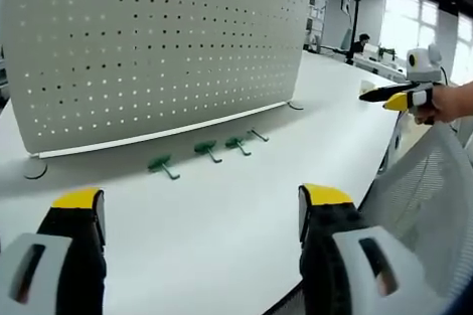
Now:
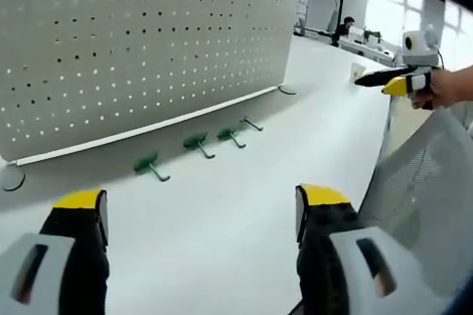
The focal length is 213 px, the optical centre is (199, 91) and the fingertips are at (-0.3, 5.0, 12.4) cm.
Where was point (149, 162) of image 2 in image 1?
[162, 162]
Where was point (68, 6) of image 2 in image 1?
[95, 20]
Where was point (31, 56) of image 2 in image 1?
[61, 62]
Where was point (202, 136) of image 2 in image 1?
[212, 143]
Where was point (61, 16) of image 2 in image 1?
[89, 29]
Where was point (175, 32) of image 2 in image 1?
[191, 49]
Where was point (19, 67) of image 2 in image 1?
[50, 71]
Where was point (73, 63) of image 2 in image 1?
[100, 71]
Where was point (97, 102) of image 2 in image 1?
[118, 106]
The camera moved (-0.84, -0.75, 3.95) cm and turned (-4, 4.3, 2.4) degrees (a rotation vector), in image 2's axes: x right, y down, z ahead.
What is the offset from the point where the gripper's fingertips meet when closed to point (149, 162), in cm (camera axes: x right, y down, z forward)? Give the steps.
In image 1: (162, 162)
Lens distortion: small
With the camera's turn undone = (162, 162) rotated by (4, -4.3, -2.4) degrees = (149, 149)
Shift in y = 149 - 162 = -13 px
Pixels from centre = 149 - 91 = 58 px
Depth = (focal length * move down - pixels from centre * move ahead) / shift = (213 * (-0.75) - 58 * 3.95) / (-13) = (-159.75 - 229.1) / (-13) = -388.85 / (-13) = 29.9 cm
Right of the camera ~ -7.5 cm
Down from the camera ~ 10.6 cm
From the fingertips = (right, down, depth) - fingertips = (-7.5, 10.6, 29.9) - (-0.3, 5.0, 12.4) = (-7.2, 5.6, 17.5) cm
Is that point where the fingertips would close? no
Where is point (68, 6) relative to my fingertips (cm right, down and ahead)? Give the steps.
In image 1: (95, 20)
Lens distortion: too large to triangulate
Estimated depth ~ 22.1 cm
Right of the camera ~ -16.9 cm
Down from the camera ~ -11.0 cm
From the fingertips = (right, down, depth) - fingertips = (-16.9, -11.0, 22.1) - (-0.3, 5.0, 12.4) = (-16.6, -16.0, 9.7) cm
Is that point where the fingertips would close? no
